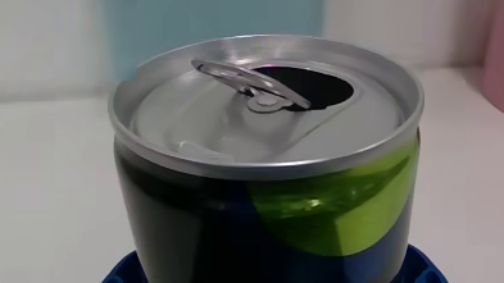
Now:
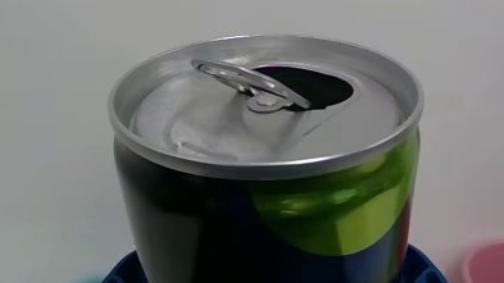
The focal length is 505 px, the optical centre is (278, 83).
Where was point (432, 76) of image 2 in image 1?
out of view
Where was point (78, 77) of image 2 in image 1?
out of view
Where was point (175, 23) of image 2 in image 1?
out of view
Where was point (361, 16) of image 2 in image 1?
out of view
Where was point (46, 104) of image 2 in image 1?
out of view
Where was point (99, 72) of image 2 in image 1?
out of view
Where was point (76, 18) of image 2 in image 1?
out of view
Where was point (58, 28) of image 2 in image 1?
out of view
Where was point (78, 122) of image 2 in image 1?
out of view
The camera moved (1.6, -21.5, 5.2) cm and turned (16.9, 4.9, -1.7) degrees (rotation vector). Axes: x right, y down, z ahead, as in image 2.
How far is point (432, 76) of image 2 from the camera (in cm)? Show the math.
In image 1: out of view, so can't triangulate
Depth by eye ≈ 38.8 cm
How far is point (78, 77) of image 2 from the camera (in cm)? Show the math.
In image 1: out of view, so can't triangulate
Depth by eye ≈ 33.6 cm
